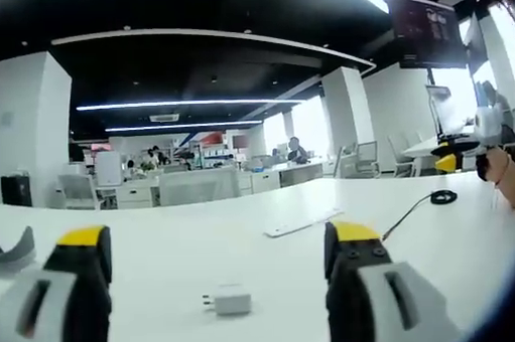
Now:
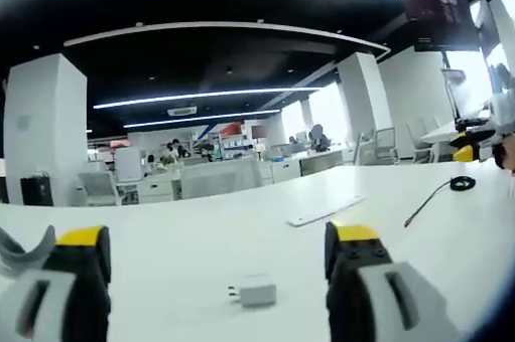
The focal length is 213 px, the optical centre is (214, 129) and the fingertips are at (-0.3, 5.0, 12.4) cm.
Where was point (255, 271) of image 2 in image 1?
[230, 280]
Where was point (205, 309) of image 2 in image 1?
[181, 317]
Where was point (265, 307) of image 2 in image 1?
[240, 316]
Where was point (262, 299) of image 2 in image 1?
[237, 308]
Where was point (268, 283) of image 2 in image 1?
[243, 292]
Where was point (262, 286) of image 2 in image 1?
[237, 295]
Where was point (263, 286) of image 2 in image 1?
[238, 295]
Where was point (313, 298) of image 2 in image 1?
[290, 308]
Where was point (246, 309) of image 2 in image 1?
[221, 317]
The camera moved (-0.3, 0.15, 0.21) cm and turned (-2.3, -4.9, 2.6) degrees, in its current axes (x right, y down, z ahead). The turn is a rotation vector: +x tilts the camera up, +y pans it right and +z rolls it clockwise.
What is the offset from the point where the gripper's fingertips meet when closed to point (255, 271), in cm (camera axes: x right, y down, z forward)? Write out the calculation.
Match in image 1: (230, 280)
Lens distortion: too large to triangulate
Depth by eye ≈ 29.6 cm
Right of the camera ≈ 7.0 cm
Down from the camera ≈ 24.0 cm
Offset = (right, down, depth) - fingertips = (7.0, 24.0, 29.6) - (-0.3, 5.0, 12.4) = (7.3, 19.0, 17.2) cm
Between the fingers? no
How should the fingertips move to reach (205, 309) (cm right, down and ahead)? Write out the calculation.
Match in image 1: (181, 317)
Lens distortion: too large to triangulate
Depth by eye ≈ 20.7 cm
Right of the camera ≈ -1.2 cm
Down from the camera ≈ 24.0 cm
Offset = (right, down, depth) - fingertips = (-1.2, 24.0, 20.7) - (-0.3, 5.0, 12.4) = (-0.9, 19.0, 8.3) cm
Between the fingers? no
